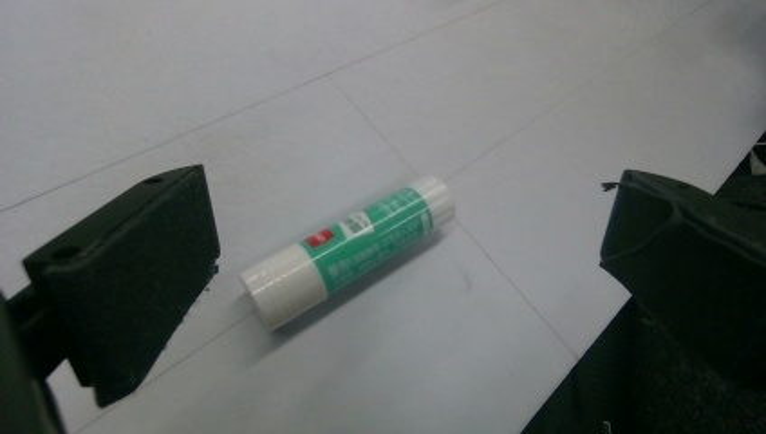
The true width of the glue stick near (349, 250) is 2.5 centimeters.
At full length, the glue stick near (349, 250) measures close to 9.5 centimeters.
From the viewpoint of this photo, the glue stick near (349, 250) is 15.7 centimeters away.
